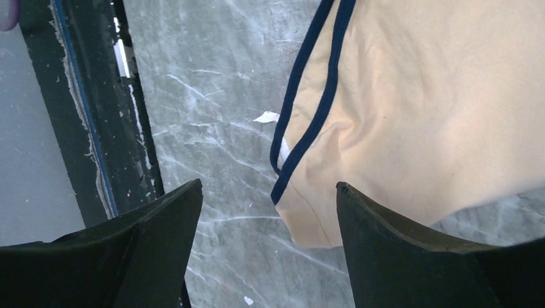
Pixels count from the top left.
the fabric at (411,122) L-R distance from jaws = 8.1 centimeters right
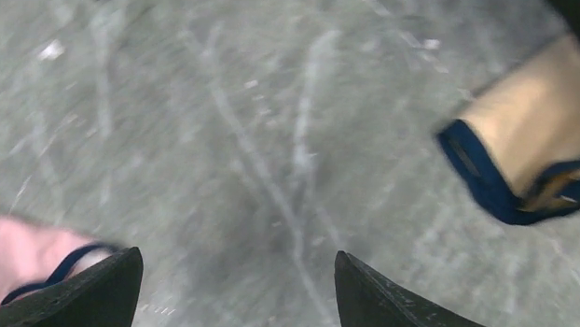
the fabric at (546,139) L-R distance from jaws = 19.6 centimeters right
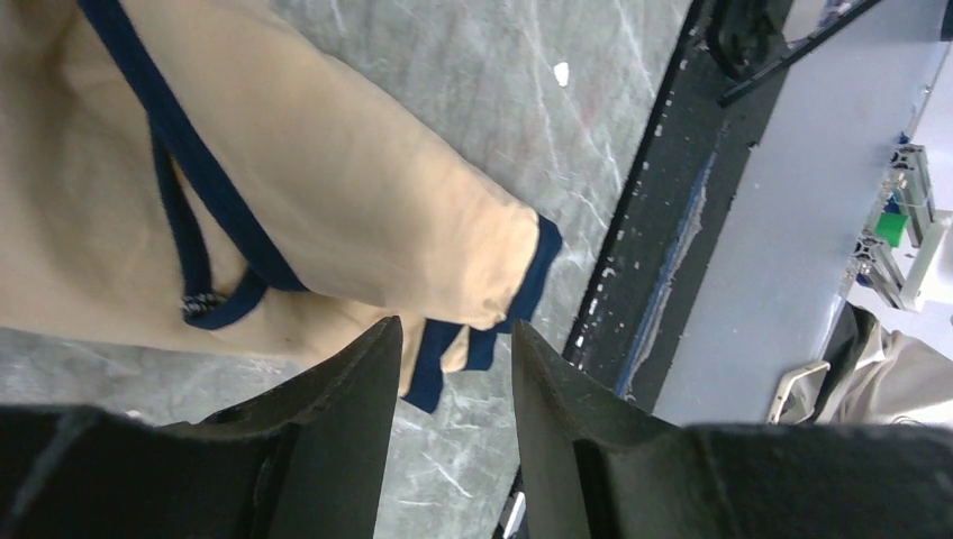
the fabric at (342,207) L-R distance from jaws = 3.4 centimeters left
